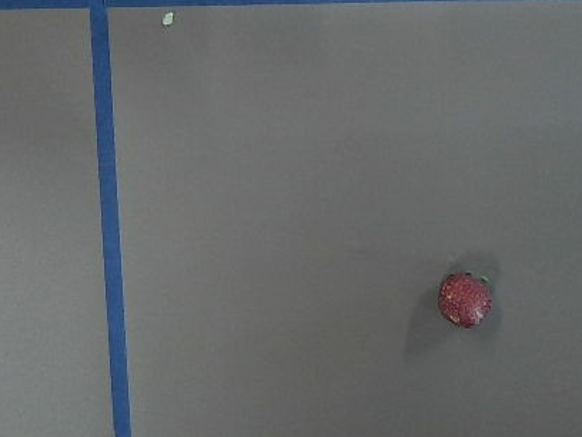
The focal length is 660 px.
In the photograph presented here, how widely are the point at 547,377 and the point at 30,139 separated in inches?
13.61

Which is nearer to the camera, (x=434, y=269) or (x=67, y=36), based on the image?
(x=67, y=36)

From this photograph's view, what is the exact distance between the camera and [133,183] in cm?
37.5

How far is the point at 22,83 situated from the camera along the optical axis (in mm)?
358

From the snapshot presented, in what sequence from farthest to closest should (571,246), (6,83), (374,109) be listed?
(571,246)
(374,109)
(6,83)

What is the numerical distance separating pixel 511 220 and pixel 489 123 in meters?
0.061

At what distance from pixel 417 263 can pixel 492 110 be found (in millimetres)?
103

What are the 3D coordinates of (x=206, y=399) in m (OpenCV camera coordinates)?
(-0.051, 0.107, 0.398)

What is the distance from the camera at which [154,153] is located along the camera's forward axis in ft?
1.231

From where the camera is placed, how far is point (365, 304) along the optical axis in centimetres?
40.7

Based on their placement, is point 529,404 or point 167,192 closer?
point 167,192

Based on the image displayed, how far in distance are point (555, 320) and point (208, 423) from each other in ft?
0.734

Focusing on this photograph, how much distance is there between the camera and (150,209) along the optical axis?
379 millimetres

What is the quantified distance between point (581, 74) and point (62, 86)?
1.016ft

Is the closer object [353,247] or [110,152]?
[110,152]

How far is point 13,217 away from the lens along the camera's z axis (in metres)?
0.366

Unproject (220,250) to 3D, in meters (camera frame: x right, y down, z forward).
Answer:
(-0.041, 0.019, 0.388)

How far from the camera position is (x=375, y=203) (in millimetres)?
401

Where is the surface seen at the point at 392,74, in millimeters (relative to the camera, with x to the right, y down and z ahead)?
(60, -85, 393)

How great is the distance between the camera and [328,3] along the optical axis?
0.381 m

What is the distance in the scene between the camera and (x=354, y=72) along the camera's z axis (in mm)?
389

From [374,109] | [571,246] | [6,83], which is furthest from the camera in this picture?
[571,246]

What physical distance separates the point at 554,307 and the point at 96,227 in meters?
0.285
